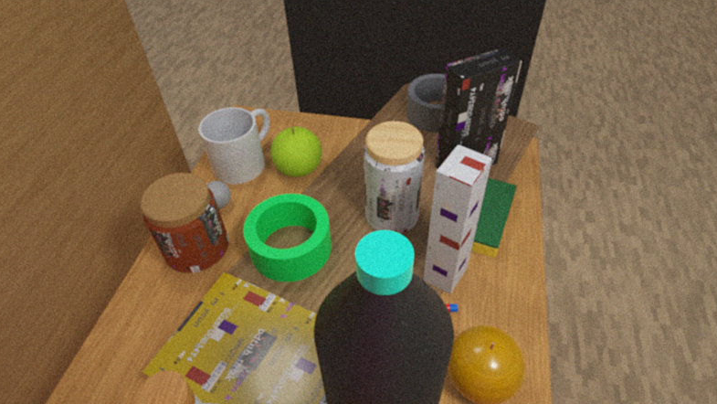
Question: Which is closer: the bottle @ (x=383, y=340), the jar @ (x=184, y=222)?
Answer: The bottle is closer.

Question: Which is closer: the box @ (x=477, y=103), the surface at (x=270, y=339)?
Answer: The surface at (x=270, y=339) is closer.

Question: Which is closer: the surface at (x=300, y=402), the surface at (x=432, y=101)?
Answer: The surface at (x=300, y=402) is closer.

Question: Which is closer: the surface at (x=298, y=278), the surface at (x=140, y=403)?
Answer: The surface at (x=140, y=403) is closer.

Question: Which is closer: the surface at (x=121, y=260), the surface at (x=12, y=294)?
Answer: The surface at (x=12, y=294) is closer.

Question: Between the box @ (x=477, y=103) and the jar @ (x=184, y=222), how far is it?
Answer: They're about 38.6 centimetres apart.

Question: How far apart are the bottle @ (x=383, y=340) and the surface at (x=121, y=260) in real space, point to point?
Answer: Best guess: 71.9 centimetres.

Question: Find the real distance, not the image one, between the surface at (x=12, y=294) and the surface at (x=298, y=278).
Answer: Best guess: 37.2 centimetres.

